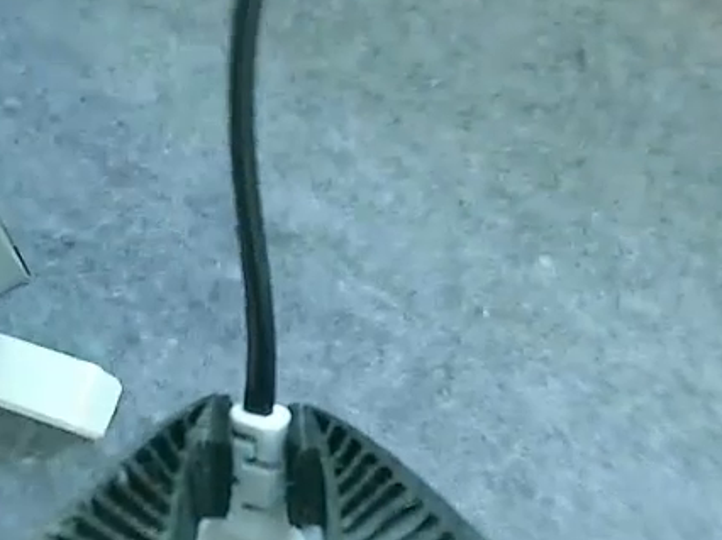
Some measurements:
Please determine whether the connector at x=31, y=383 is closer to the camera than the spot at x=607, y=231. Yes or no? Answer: Yes
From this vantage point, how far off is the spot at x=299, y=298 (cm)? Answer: 27
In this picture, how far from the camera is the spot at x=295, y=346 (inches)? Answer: 10
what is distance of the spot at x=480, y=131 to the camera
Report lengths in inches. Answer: 12
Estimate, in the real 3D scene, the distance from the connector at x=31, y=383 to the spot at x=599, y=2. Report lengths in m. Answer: 0.27
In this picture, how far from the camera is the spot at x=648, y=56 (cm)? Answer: 33
